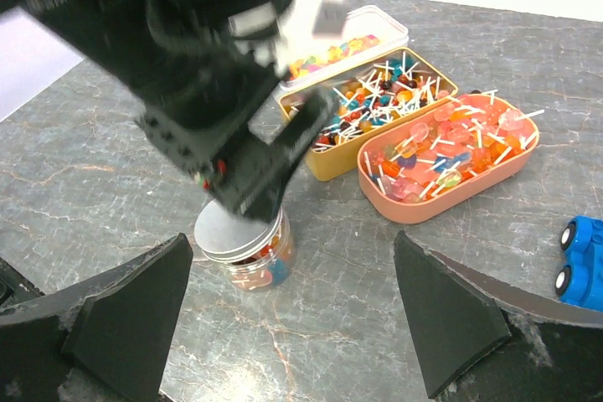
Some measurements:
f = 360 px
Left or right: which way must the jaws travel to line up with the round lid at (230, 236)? left
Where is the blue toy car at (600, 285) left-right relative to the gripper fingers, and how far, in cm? 24.4 centimeters right
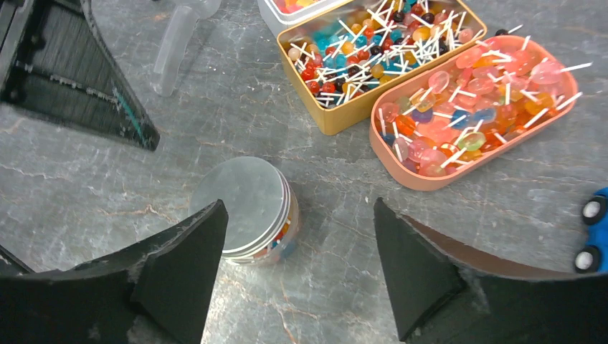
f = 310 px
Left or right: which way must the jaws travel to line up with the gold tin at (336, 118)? right
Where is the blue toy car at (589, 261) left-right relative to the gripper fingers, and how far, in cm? 23.8 centimeters right
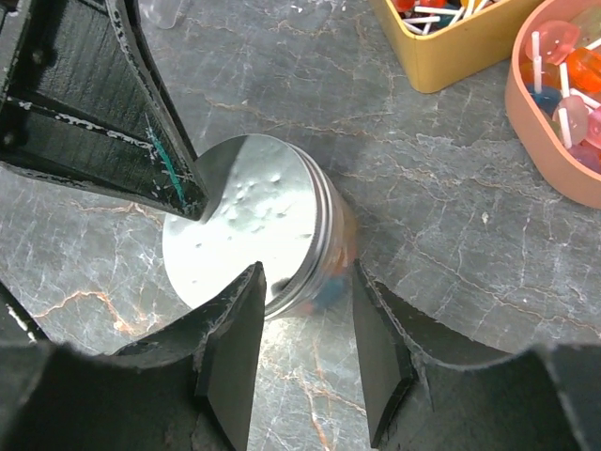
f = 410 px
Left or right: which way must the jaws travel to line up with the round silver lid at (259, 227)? left
